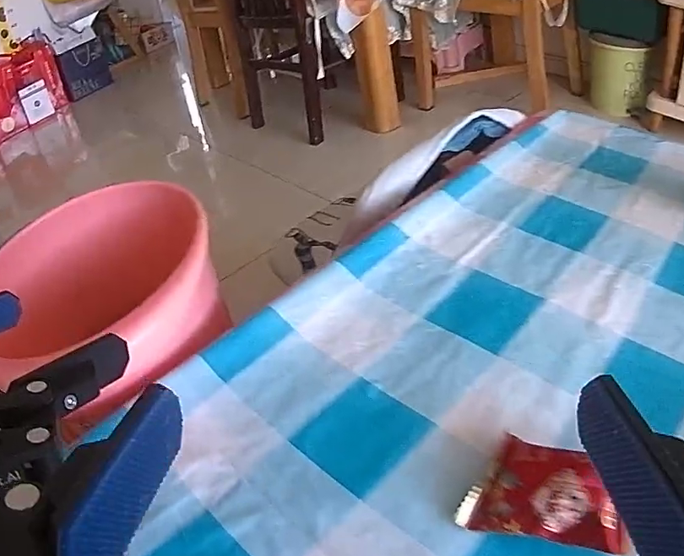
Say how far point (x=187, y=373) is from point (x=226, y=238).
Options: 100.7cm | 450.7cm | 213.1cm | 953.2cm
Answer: 100.7cm
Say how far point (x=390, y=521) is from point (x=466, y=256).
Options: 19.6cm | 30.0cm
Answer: 19.6cm
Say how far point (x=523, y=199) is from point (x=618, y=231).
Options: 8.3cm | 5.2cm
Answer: 8.3cm
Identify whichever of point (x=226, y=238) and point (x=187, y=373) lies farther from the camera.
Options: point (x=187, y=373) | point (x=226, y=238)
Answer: point (x=226, y=238)
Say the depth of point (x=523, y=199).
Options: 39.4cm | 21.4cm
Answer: 39.4cm
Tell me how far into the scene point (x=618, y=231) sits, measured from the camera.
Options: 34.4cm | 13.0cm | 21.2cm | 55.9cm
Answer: 34.4cm
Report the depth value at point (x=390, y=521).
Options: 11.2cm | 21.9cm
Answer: 21.9cm
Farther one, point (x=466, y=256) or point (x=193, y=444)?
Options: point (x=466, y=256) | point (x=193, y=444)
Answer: point (x=466, y=256)
